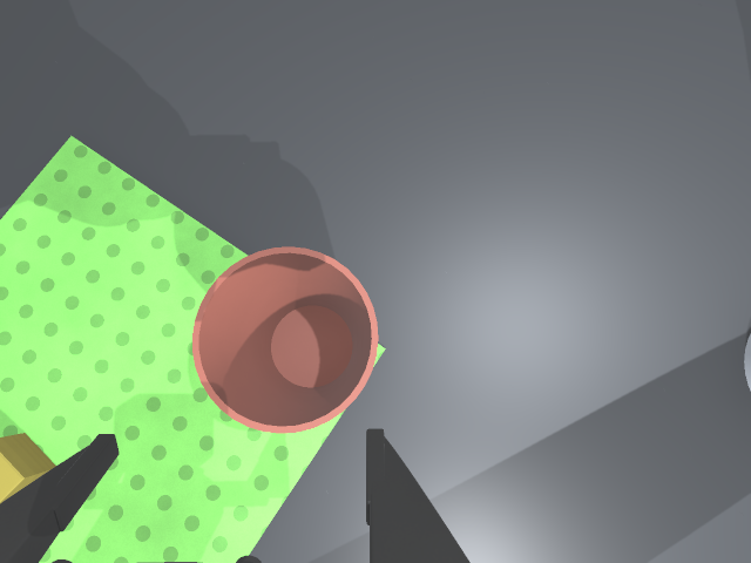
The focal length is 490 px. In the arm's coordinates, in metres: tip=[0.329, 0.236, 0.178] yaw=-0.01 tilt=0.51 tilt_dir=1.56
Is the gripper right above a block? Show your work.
Block: at (20, 463)
Spot straight below the gripper: (290, 413)
Offset right in the picture ≈ -0.164 m
Offset up in the picture ≈ -0.030 m
Picture right, in the arm's axes = (cos(yaw), sin(yaw)) = (cos(-0.01), sin(-0.01)) = (1.000, -0.010)
Picture up, in the arm's axes = (-sin(yaw), cos(yaw)) = (0.010, 1.000)
Move = offset right · picture right + offset up · picture up = -0.164 · (1.000, -0.010) + (-0.030) · (0.010, 1.000) = (-0.164, -0.028) m
New position = tip + move = (0.329, 0.236) + (-0.164, -0.028) = (0.165, 0.208) m
Length of the move = √((-0.164)² + (-0.028)²) = 0.166 m
Lined up (within 0.02 m)? 0.166 ≥ 0.02, so no
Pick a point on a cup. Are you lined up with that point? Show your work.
Cup: at (285, 339)
Spot straight below the gripper: (290, 413)
Offset right in the picture ≈ -0.015 m
Offset up in the picture ≈ 0.040 m
Picture right, in the arm's axes = (cos(yaw), sin(yaw)) = (cos(-0.01), sin(-0.01)) = (1.000, -0.010)
Picture up, in the arm's axes = (-sin(yaw), cos(yaw)) = (0.010, 1.000)
Move = offset right · picture right + offset up · picture up = -0.015 · (1.000, -0.010) + 0.040 · (0.010, 1.000) = (-0.015, 0.040) m
New position = tip + move = (0.329, 0.236) + (-0.015, 0.040) = (0.314, 0.276) m
Length of the move = √((-0.015)² + 0.040²) = 0.043 m
Lined up (within 0.02 m)? 0.043 ≥ 0.02, so no
